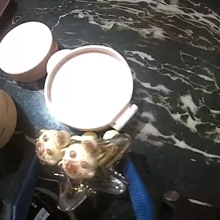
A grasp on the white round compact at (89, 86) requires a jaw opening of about 58 millimetres.
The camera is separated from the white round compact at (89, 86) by 132 millimetres.
